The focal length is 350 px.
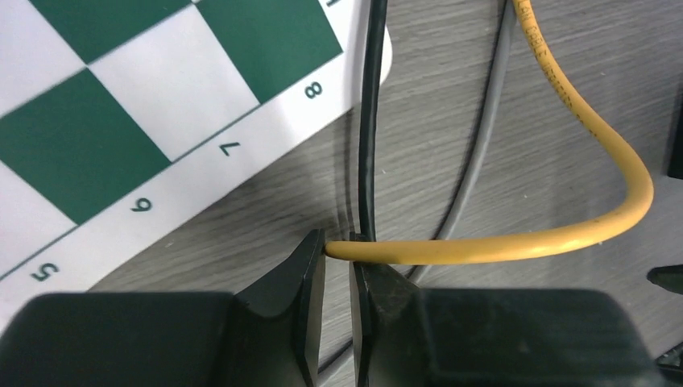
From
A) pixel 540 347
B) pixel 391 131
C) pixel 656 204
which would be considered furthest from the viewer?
pixel 656 204

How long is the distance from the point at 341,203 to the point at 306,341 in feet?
0.24

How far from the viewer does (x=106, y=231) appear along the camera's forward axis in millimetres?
120

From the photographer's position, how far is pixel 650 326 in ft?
1.07

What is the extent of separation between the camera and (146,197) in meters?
0.12

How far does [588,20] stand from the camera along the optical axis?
6.80 inches

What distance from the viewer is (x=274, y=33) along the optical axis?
0.12 metres

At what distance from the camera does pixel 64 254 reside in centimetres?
11.7

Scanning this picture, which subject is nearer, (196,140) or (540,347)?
(540,347)

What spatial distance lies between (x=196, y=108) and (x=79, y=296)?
0.315 feet

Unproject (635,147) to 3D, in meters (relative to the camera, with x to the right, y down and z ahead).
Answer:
(0.190, -0.030, 0.223)

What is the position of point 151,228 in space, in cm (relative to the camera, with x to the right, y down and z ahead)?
(-6.9, 1.2, 12.5)

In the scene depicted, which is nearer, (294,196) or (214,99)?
(214,99)

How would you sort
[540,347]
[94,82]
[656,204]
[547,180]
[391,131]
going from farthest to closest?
[656,204] > [547,180] > [391,131] > [94,82] > [540,347]

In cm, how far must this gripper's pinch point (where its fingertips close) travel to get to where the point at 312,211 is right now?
1.4

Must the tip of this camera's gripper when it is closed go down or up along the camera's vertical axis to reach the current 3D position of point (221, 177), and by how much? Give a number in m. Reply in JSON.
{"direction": "up", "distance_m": 0.024}

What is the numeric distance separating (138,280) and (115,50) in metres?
0.08

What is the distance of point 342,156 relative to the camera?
146 millimetres

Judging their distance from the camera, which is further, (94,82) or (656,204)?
(656,204)

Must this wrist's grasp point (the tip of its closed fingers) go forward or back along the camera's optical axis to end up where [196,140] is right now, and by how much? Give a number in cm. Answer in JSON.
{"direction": "back", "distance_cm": 2.8}

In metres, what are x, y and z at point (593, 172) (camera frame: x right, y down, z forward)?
(0.157, -0.014, 0.215)

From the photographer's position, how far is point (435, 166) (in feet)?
0.55

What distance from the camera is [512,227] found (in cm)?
20.3

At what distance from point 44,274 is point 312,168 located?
10.0 cm

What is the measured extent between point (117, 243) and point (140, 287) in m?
0.02

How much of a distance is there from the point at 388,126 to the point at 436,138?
27 millimetres

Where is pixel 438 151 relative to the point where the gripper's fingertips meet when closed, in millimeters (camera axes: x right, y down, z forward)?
(49, -38, 15)
